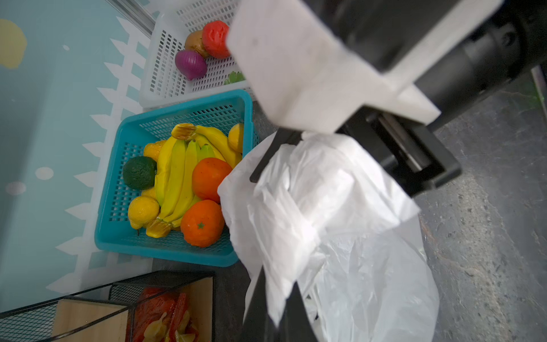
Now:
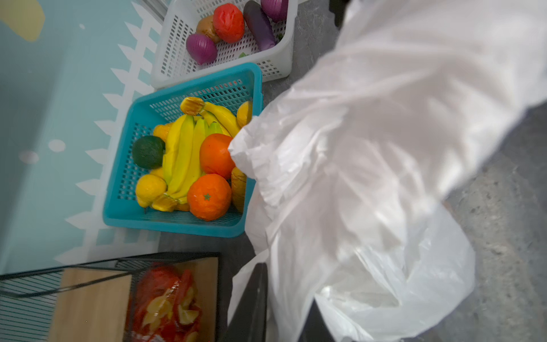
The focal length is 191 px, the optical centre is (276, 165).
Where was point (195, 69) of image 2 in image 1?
[185, 85]
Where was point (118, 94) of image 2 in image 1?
[106, 114]
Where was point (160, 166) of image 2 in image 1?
[152, 186]
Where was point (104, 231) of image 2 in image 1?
[97, 254]
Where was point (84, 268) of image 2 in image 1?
[79, 301]
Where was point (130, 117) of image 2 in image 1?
[119, 137]
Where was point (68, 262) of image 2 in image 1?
[61, 291]
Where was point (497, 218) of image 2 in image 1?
[470, 242]
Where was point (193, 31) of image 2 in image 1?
[182, 45]
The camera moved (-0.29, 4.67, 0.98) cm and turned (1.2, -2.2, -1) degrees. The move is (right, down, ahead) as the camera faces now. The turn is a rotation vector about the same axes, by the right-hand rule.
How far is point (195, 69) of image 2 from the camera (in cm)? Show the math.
Match in image 1: (185, 85)
Lens distortion: small, but non-square pixels can throw off triangulation
Estimated depth ~ 52.3 cm
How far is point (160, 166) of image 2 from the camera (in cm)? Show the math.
Match in image 1: (152, 186)
Lens distortion: small
Without the rotation = (152, 186) rotated by (-1.2, 2.2, 1) degrees = (162, 187)
Parallax in y = 187 - 166 = 21 px
Pixels from centre = 187 - 165 = 22 px
Depth = (focal length * move down - pixels from centre * move ahead) / parallax = (191 * 4.67 - 22 * 0.98) / 21 = (891.97 - 21.56) / 21 = 870.41 / 21 = 41.4 cm
